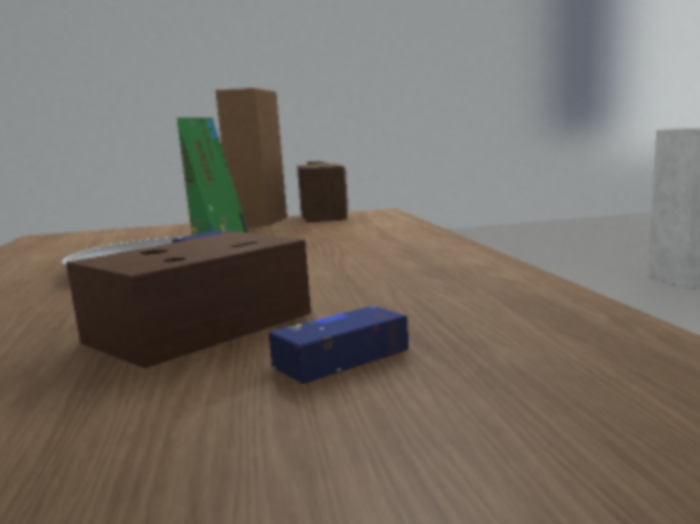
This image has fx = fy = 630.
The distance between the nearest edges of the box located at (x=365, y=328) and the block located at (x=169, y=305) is 2.2 in.
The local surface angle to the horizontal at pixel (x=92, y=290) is 90 deg.
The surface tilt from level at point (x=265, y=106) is 90 deg.
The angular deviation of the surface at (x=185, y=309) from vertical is 0 deg.
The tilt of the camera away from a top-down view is 79 deg.
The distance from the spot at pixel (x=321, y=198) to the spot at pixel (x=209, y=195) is 7.6 in.
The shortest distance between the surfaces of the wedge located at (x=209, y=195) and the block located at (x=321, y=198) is 4.9 in.
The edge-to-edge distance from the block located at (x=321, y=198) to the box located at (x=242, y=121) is 0.8 in.
